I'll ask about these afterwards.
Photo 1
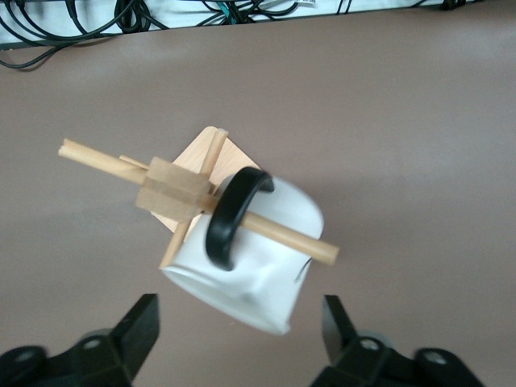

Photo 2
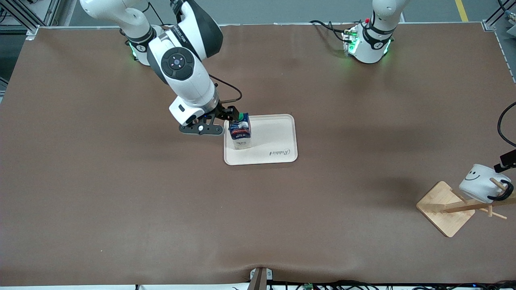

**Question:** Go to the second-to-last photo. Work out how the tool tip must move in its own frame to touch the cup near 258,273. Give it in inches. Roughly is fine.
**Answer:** Shift 0 inches to the right, 0 inches up and 1 inch forward.

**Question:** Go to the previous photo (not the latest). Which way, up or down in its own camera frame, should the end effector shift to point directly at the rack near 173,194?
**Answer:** Head up to aim at the rack near 173,194.

